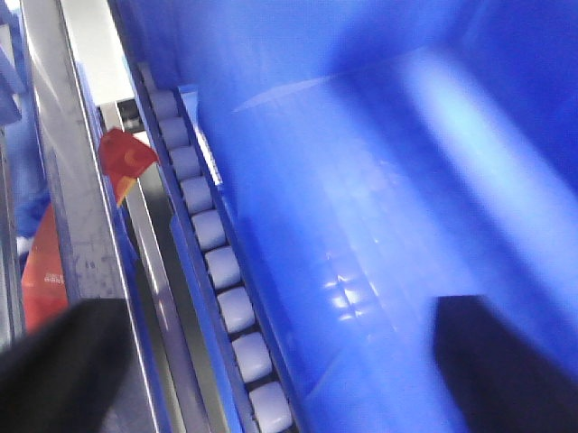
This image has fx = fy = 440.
- Depth of the blue bin at pixel [388, 180] from the viewer?
- 376 millimeters
- I want to know how far the point at [253, 313] is from the camera.
- 312 millimeters
- So how far is the blue bin at pixel [388, 180] from the point at [331, 111]?
- 87 millimeters
- Determine whether the point at [331, 111] is positioned at a distance of less than 700 millimeters from the camera. Reply YES or NO.
- YES
- Is the point at [498, 391] farther from the camera than the point at [72, 123]? Reply YES or NO.
- NO
- How far back from the lens is the point at [341, 419]?
- 286 millimeters
- Camera distance of the point at [366, 312]?
- 317 millimeters
